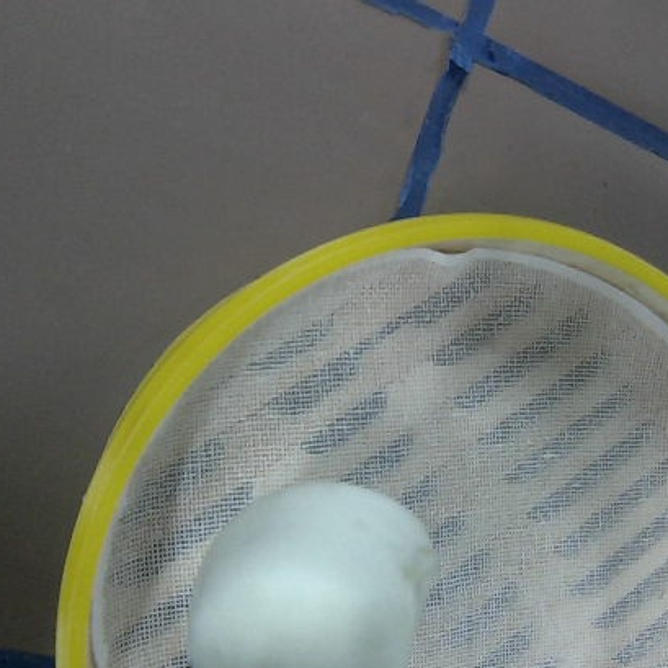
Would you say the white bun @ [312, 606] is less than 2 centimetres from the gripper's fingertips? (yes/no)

No

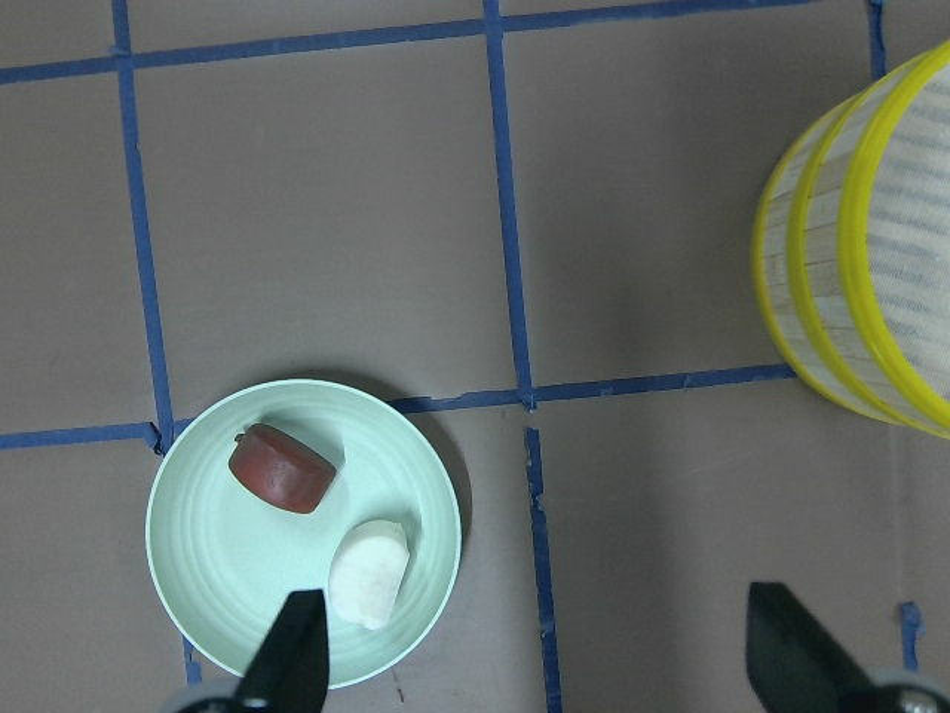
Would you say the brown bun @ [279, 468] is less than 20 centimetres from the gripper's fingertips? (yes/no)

No

